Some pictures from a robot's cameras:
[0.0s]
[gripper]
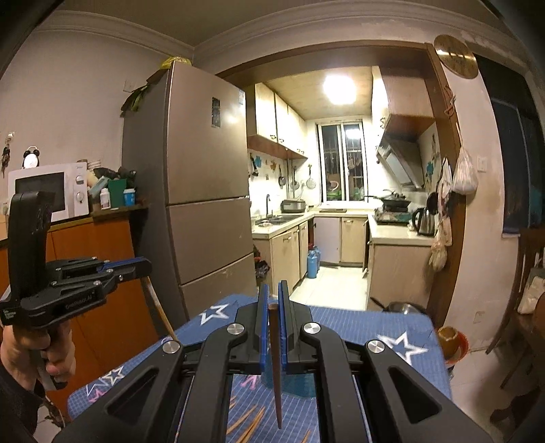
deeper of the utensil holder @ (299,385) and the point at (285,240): point at (285,240)
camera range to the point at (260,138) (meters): 1.94
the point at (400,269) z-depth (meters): 1.29
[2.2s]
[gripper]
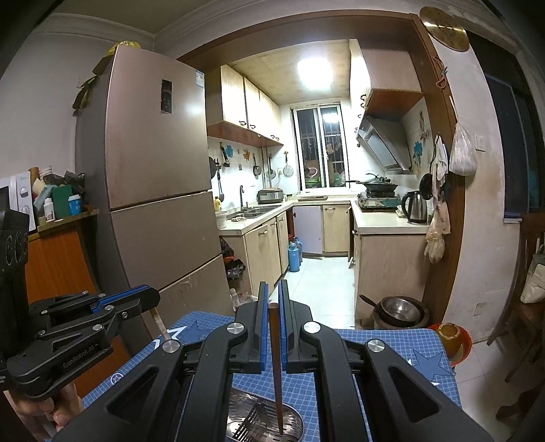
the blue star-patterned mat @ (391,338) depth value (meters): 0.42
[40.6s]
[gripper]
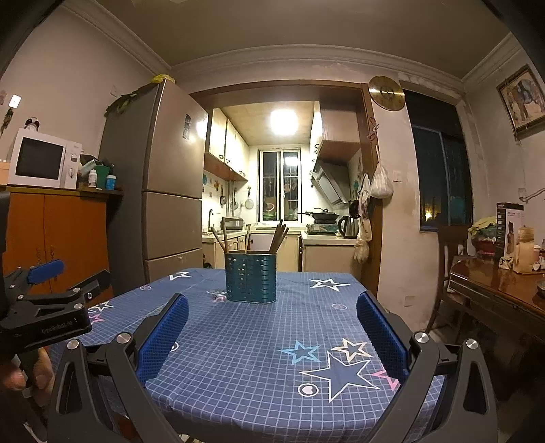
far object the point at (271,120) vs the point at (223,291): point at (271,120)
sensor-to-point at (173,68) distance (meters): 1.50
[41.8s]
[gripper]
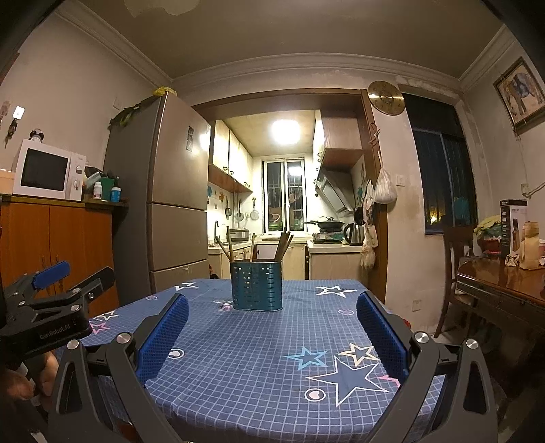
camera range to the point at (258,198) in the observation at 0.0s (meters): 2.61
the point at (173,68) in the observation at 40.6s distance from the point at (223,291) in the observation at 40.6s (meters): 2.23
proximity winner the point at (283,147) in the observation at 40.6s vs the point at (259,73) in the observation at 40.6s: point at (259,73) in the observation at 40.6s
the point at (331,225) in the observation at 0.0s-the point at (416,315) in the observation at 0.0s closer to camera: point at (416,315) in the observation at 0.0s
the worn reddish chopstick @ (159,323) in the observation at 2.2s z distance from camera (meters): 0.16
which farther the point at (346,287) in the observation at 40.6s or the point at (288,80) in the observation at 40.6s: point at (288,80) in the observation at 40.6s
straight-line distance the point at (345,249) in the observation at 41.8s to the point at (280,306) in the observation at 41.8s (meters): 1.28
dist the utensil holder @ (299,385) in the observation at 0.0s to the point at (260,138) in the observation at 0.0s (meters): 2.04
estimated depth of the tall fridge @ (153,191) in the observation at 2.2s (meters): 0.71
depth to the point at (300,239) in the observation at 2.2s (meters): 2.91
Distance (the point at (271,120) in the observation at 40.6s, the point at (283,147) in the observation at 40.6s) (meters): 1.03
